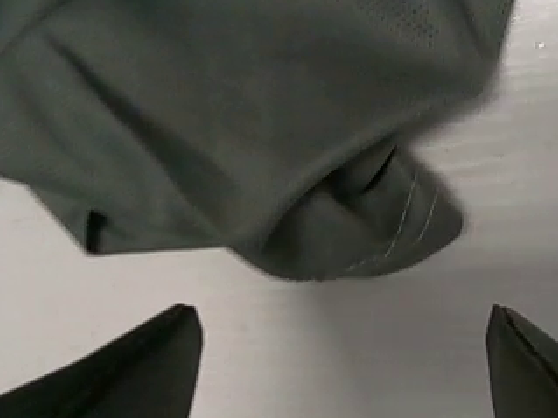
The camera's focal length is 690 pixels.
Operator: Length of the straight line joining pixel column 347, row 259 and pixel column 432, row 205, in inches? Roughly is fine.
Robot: 1 in
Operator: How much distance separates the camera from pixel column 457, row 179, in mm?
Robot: 164 mm
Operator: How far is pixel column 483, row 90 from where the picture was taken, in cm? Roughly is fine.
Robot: 15 cm
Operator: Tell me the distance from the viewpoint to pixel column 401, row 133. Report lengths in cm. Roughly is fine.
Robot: 16 cm
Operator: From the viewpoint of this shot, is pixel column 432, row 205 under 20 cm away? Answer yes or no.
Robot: yes
